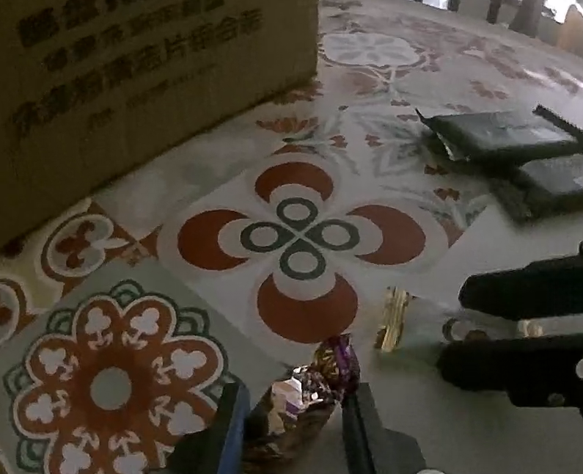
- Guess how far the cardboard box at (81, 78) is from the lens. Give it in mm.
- around 167 mm
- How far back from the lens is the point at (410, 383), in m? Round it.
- around 0.13 m
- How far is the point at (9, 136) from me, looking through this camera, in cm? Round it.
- around 16 cm
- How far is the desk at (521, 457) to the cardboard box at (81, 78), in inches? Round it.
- around 8 in
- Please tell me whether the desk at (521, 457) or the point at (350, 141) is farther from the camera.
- the point at (350, 141)
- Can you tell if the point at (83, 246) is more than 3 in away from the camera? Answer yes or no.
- yes
